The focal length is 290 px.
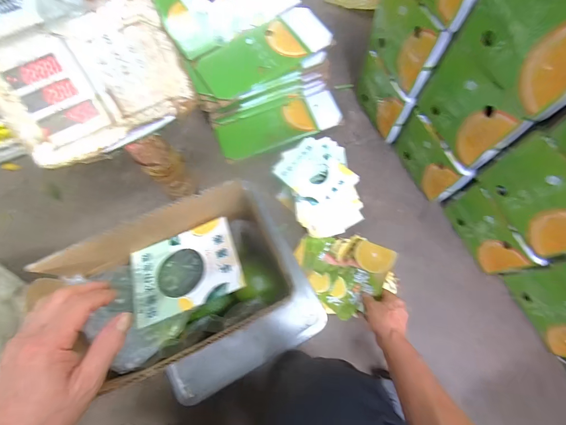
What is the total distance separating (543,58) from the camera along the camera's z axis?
0.34m

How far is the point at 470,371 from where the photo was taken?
1.886ft

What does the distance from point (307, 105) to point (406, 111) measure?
0.25 m

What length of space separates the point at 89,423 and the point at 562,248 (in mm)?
926

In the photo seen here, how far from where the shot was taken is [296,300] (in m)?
0.55

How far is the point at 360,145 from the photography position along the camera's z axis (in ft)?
2.45

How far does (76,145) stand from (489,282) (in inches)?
31.57

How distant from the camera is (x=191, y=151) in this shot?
0.76 meters

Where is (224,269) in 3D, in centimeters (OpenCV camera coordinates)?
(-7.5, 7.4, 37.6)

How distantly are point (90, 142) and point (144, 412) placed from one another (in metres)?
0.54

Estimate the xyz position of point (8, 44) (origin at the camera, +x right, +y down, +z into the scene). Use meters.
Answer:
(-0.344, -0.210, 0.362)

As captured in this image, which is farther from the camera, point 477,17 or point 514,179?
point 514,179

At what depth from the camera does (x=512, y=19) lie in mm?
348

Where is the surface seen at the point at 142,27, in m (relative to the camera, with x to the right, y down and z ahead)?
(-0.189, -0.250, 0.390)

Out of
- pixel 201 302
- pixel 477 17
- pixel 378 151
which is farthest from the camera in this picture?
pixel 378 151

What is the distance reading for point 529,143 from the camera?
1.364 feet

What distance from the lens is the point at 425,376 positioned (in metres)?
0.39

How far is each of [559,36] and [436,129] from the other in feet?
0.81

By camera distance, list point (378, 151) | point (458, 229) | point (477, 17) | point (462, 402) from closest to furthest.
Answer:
point (477, 17) < point (462, 402) < point (458, 229) < point (378, 151)

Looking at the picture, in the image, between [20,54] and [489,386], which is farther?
[489,386]

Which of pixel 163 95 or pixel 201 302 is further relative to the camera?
pixel 163 95

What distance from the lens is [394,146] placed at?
73.1 centimetres

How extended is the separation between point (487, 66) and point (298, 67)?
0.42 meters
